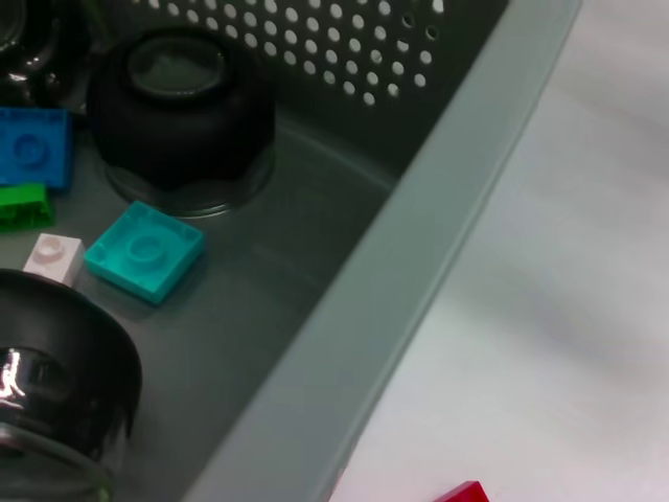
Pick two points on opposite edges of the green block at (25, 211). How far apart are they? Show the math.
Real size ~ 1.7 cm
Edge pixels: (22, 185), (27, 228)
Size in the image = sqrt((27 - 22)**2 + (228 - 185)**2) = 43 px
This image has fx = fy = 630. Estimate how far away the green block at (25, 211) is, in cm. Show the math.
Distance = focal length * real size / size in the image = 630 * 1.7 / 43 = 24.9 cm
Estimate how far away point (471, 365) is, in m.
0.24
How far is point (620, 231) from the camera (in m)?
0.28
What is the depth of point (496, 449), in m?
0.22
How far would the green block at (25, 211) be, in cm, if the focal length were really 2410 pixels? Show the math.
Distance = focal length * real size / size in the image = 2410 * 1.7 / 43 = 95.3 cm
